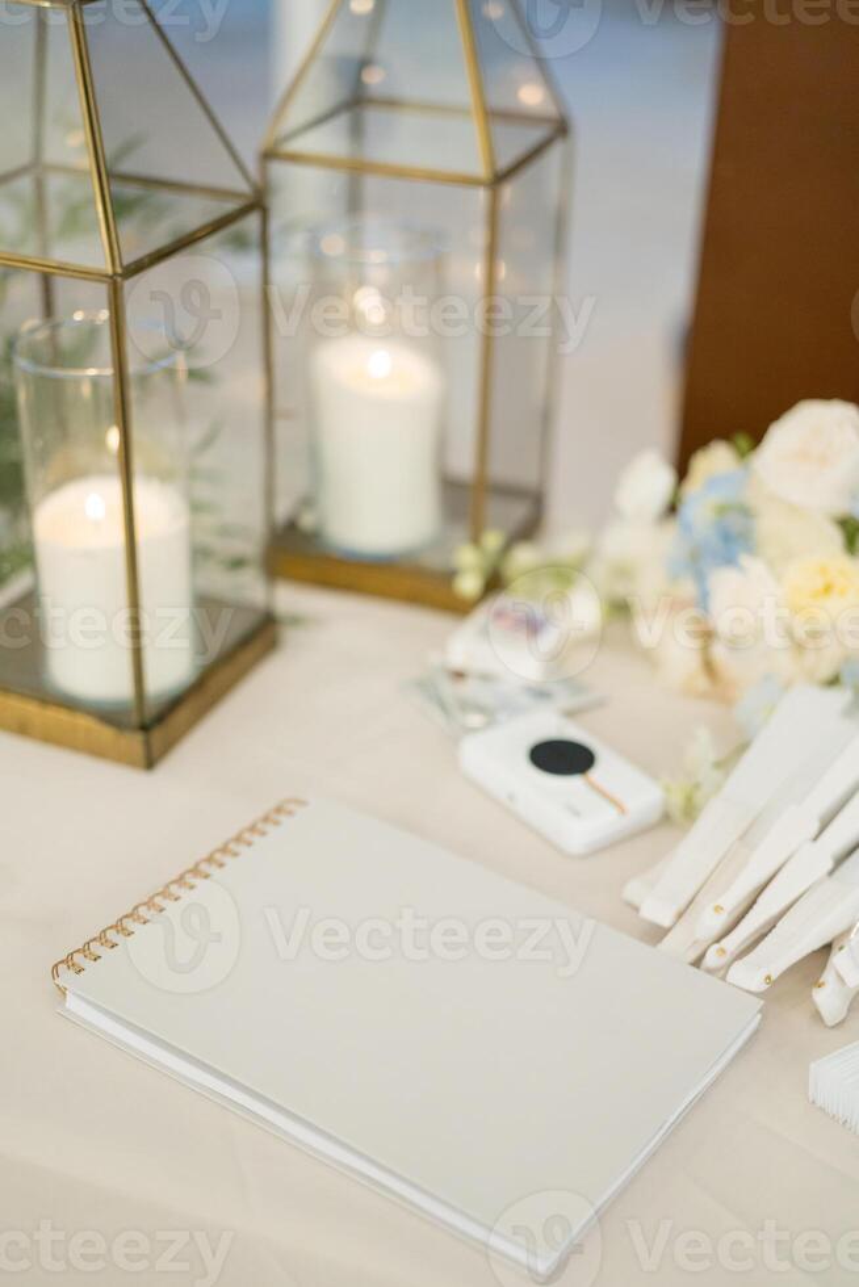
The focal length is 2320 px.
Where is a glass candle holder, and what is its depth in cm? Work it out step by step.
Position in the image: (100, 512)
Opposite edges: (84, 315), (128, 705)
Span in pixels = sqrt((128 - 84)^2 + (705 - 315)^2) = 392 px
True span: about 20.5 cm
Depth = focal length * true span / span in pixels = 2320 * 20.5 / 392 = 121.3 cm
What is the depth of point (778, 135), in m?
1.347
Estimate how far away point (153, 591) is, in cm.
122.5
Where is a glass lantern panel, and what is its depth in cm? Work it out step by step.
Position in the image: (201, 449)
Opposite edges: (154, 717), (205, 240)
Span in pixels = sqrt((205 - 154)^2 + (717 - 240)^2) = 480 px
True span: about 26.7 cm
Depth = focal length * true span / span in pixels = 2320 * 26.7 / 480 = 129.1 cm
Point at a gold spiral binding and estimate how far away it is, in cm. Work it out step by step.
Position in the image: (172, 892)
Opposite edges: (54, 979), (304, 800)
Span in pixels = sqrt((304 - 54)^2 + (979 - 800)^2) = 307 px
True span: about 14.7 cm
Depth = focal length * true span / span in pixels = 2320 * 14.7 / 307 = 111.1 cm
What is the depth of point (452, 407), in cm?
138.8
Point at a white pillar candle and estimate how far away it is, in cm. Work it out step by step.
Position in the image: (104, 587)
Opposite edges: (107, 474), (122, 703)
Span in pixels = sqrt((122 - 107)^2 + (703 - 474)^2) = 229 px
True span: about 12.1 cm
Depth = focal length * true span / span in pixels = 2320 * 12.1 / 229 = 122.6 cm
